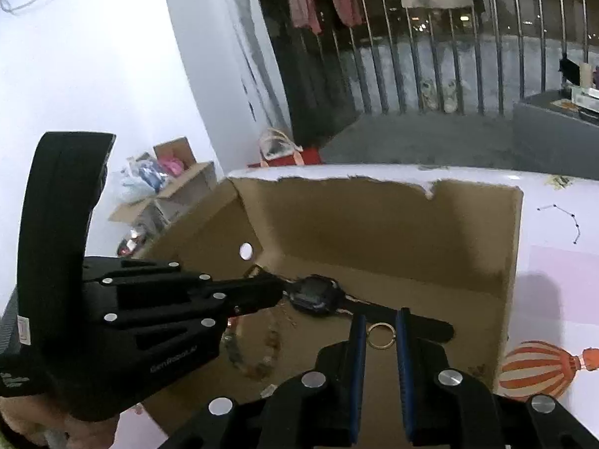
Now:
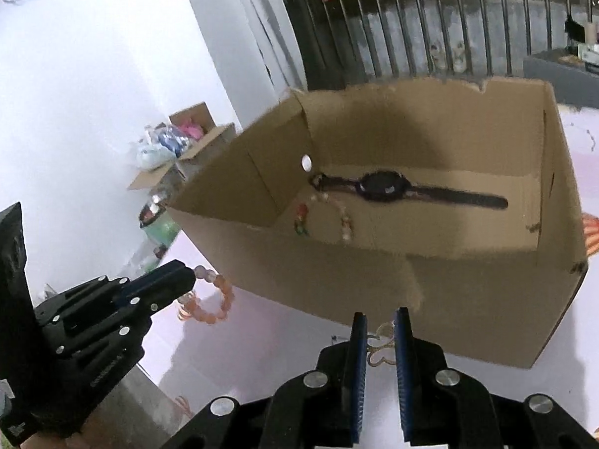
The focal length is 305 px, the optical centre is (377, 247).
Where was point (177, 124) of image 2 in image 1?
[160, 156]
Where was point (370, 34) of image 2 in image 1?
[361, 70]
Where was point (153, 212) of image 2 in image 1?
[129, 248]
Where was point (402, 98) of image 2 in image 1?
[337, 197]
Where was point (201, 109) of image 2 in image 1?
[183, 144]
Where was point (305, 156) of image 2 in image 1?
[245, 244]
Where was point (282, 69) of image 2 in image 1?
[265, 107]
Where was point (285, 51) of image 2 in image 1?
[269, 89]
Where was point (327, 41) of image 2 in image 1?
[319, 75]
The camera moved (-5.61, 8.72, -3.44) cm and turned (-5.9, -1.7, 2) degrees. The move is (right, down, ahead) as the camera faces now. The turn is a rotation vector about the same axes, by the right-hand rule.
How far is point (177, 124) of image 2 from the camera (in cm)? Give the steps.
Same point in image 1: (160, 156)
Lens distortion: too large to triangulate
Depth ≈ 124.7 cm
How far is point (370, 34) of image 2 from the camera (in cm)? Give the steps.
Same point in image 1: (361, 70)
Lens distortion: too large to triangulate
Depth ≈ 194.5 cm
